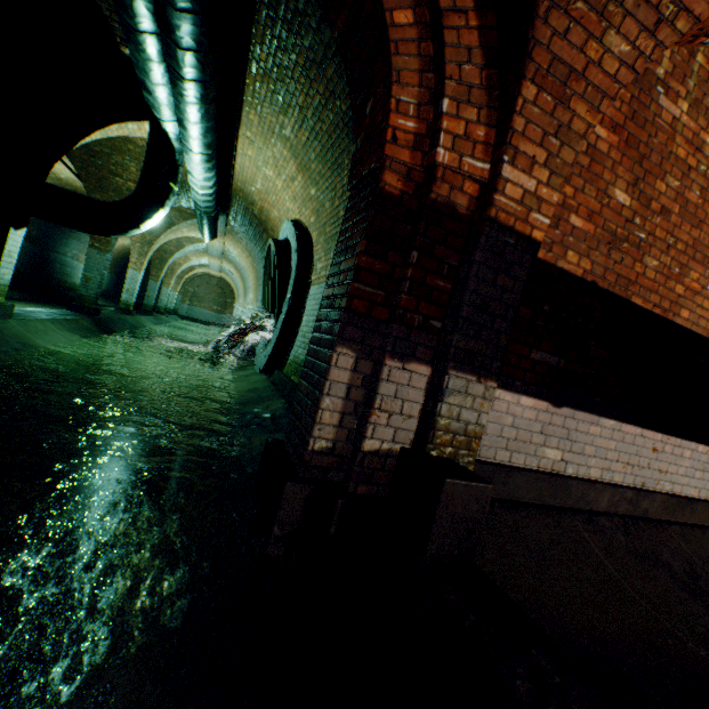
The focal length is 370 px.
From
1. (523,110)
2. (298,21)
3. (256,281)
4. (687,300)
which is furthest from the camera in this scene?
(256,281)

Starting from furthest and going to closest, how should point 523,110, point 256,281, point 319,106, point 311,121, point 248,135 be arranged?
1. point 256,281
2. point 248,135
3. point 311,121
4. point 319,106
5. point 523,110

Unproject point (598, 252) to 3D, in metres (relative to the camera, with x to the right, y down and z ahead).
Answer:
(2.00, -0.84, 2.98)

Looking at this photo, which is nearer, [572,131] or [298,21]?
[572,131]

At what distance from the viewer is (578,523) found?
110 inches

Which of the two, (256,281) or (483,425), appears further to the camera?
(256,281)

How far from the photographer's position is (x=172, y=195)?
6858 millimetres

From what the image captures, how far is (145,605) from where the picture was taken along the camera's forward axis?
1.61 meters

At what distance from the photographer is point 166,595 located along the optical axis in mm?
1689

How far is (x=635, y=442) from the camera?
3.39 m

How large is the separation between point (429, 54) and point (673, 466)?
4264 millimetres

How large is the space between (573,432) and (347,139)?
13.5 feet

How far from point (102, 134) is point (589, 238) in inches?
315

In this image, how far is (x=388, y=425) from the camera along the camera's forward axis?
2.34m

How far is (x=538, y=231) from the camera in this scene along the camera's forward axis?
96.9 inches

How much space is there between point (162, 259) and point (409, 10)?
2027 centimetres

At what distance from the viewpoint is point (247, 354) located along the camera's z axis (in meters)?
11.7

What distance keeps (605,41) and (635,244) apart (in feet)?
5.23

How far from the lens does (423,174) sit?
95.1 inches

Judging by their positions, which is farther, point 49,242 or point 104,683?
point 49,242

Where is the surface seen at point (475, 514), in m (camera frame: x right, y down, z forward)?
(0.67, 0.88, 2.02)

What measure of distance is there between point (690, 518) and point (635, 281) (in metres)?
2.51

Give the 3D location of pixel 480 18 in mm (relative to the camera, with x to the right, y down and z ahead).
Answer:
(776, -2075, 2237)
